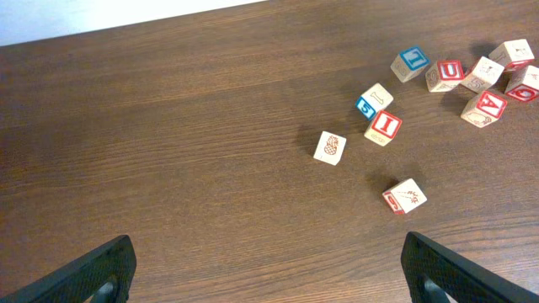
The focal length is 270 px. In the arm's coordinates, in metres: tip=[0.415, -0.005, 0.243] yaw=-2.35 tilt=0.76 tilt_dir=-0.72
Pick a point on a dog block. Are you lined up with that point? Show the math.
Dog block: at (485, 106)
Spot straight below the gripper: (280, 241)
Error right in the picture ≈ 0.259 m
Error up in the picture ≈ 0.163 m
Picture right, in the arm's axes = (cos(yaw), sin(yaw)) = (cos(-2.35), sin(-2.35)) = (-0.703, -0.711)
Picture up, in the arm's axes = (-sin(yaw), cos(yaw)) = (0.711, -0.703)
Move = error right · picture right + error up · picture up = 0.259 · (-0.703, -0.711) + 0.163 · (0.711, -0.703) = (-0.066, -0.299) m
New position = tip + move = (0.415, -0.005) + (-0.066, -0.299) = (0.349, -0.304) m
Distance to move = √((-0.066)² + (-0.299)²) = 0.306 m
Lined up (within 0.02 m)? 0.306 ≥ 0.02, so no
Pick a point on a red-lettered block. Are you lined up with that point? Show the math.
Red-lettered block: at (523, 87)
Spot straight below the gripper: (280, 241)
Error right in the picture ≈ 0.317 m
Error up in the picture ≈ 0.193 m
Picture right, in the arm's axes = (cos(yaw), sin(yaw)) = (cos(-2.35), sin(-2.35)) = (-0.703, -0.711)
Picture up, in the arm's axes = (-sin(yaw), cos(yaw)) = (0.711, -0.703)
Move = error right · picture right + error up · picture up = 0.317 · (-0.703, -0.711) + 0.193 · (0.711, -0.703) = (-0.086, -0.361) m
New position = tip + move = (0.415, -0.005) + (-0.086, -0.361) = (0.329, -0.366) m
Distance to move = √((-0.086)² + (-0.361)²) = 0.371 m
Lined up (within 0.02 m)? 0.371 ≥ 0.02, so no
